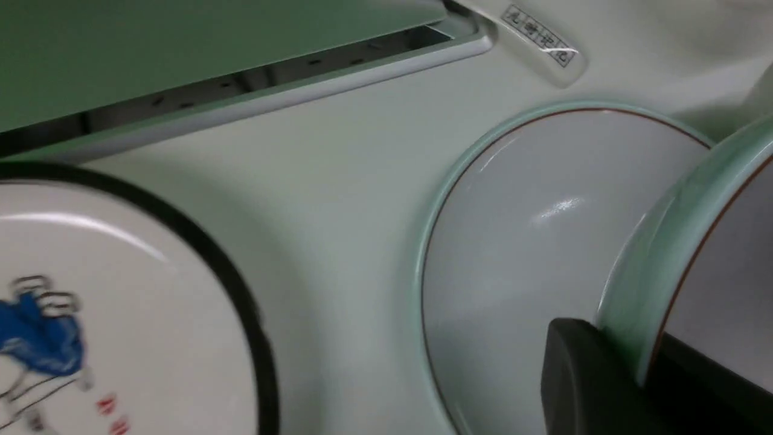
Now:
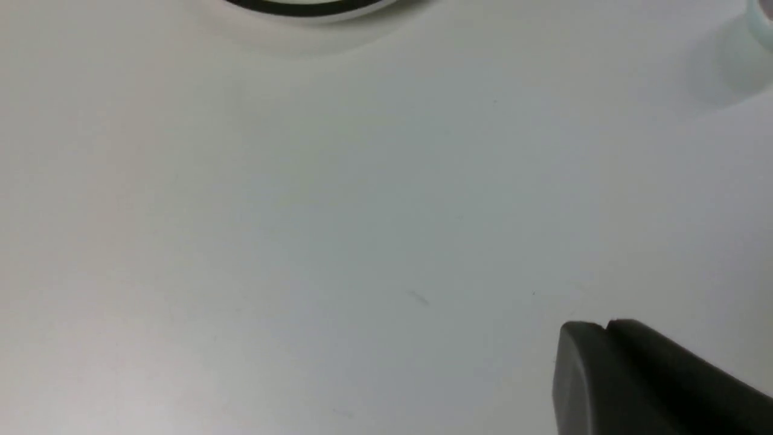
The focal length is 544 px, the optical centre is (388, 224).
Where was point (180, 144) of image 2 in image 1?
out of view
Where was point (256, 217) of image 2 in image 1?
out of view
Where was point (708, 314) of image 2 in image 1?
out of view
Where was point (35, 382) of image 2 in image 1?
out of view
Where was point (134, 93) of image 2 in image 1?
out of view
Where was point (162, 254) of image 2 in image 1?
out of view
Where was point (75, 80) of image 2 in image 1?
out of view
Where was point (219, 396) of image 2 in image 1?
out of view
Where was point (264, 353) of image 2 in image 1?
out of view
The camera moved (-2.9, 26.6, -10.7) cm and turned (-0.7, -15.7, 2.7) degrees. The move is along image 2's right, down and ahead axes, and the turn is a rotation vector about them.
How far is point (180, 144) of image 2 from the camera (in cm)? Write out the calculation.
In image 1: out of view, so can't triangulate
Depth ≈ 29.8 cm
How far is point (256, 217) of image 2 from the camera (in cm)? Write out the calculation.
In image 1: out of view, so can't triangulate
Depth ≈ 28.4 cm
